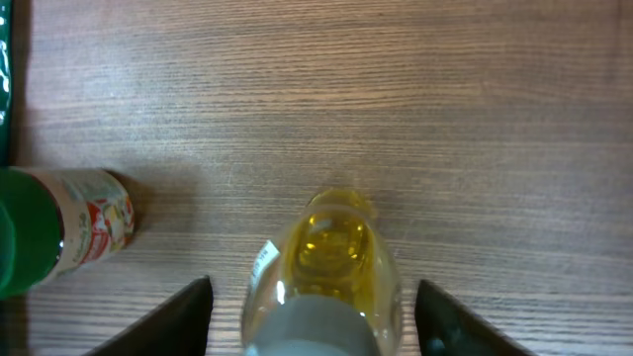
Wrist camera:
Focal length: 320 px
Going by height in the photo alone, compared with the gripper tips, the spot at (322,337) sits lower.
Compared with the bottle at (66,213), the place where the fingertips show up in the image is lower.
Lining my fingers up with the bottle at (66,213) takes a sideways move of 13.2 centimeters to the left.
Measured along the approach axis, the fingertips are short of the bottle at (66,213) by 7.4 centimeters.
